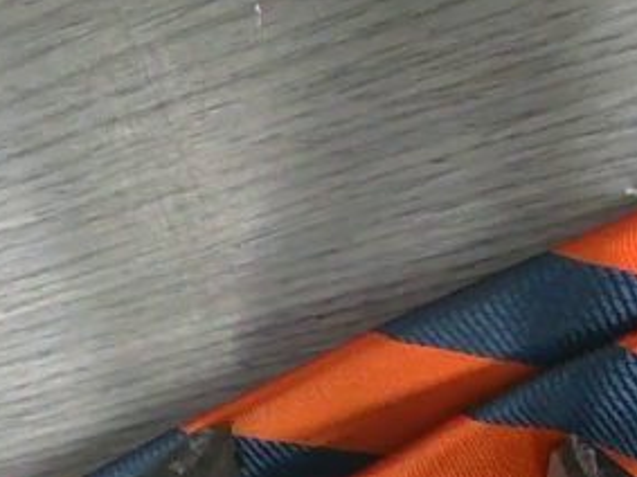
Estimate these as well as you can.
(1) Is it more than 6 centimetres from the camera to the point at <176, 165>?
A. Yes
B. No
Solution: A
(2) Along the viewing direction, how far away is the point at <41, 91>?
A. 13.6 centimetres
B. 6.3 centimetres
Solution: A
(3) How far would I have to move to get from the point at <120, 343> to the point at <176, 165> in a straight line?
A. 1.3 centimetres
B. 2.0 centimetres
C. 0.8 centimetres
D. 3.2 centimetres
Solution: D
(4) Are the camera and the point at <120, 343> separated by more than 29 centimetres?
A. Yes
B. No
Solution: B
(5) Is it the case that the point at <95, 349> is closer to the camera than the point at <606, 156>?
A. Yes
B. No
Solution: B
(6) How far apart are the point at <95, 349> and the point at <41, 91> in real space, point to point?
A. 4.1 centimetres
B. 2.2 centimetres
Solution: A
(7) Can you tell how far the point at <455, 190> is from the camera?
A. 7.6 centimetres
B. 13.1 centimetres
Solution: B
